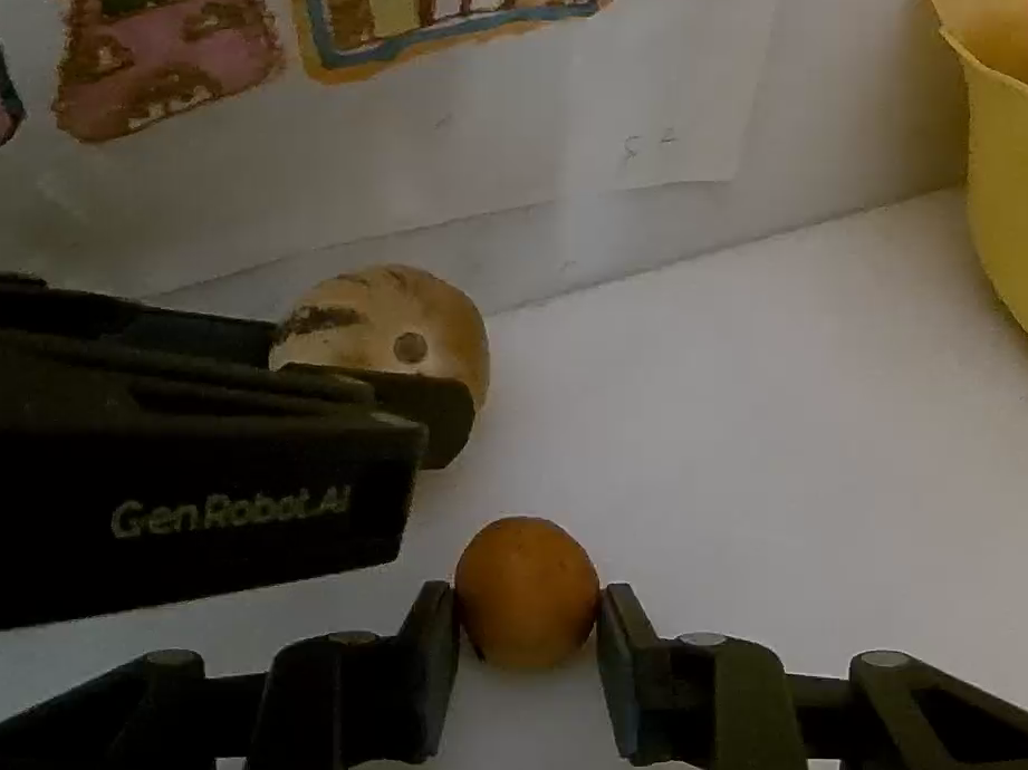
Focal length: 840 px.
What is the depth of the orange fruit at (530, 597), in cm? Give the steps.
True size ≈ 2.8 cm
Endpoints: (508, 518), (550, 667)
Apparent size = √((550 - 508)² + (667 - 518)²) = 155 px
Depth = focal length × true size / apparent size = 840 × 2.8 / 155 = 15.2 cm
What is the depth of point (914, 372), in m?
0.233
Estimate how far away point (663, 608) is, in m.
0.178
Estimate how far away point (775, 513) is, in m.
0.197
